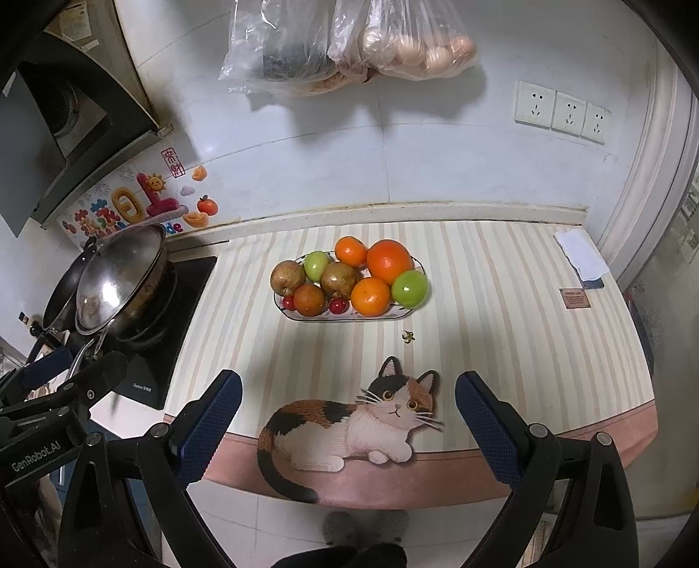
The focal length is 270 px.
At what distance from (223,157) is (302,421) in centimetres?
52.6

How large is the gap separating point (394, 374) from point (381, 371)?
20 mm

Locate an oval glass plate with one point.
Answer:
(344,317)

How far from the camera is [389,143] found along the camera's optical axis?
1.469 feet

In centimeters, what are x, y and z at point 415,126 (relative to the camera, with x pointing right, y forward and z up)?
(12.2, 41.1, 30.8)

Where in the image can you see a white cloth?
(581, 256)

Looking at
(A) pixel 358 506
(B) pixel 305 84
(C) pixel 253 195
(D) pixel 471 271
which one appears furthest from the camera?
(C) pixel 253 195

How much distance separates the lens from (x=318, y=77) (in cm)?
28.7

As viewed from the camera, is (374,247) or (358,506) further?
(374,247)

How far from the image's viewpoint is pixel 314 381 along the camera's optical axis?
40.3 cm

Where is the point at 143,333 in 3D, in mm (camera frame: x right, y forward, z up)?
(-440, 454, -80)

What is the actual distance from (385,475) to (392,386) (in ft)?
0.433

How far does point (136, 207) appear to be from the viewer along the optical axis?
56.3 centimetres

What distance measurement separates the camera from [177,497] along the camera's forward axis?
0.043m

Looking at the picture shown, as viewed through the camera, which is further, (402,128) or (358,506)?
(402,128)

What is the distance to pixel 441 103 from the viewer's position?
0.364 m

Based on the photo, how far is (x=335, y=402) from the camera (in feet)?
1.240

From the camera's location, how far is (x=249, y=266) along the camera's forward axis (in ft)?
1.904

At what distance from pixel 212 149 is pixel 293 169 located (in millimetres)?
187

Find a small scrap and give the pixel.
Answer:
(408, 336)
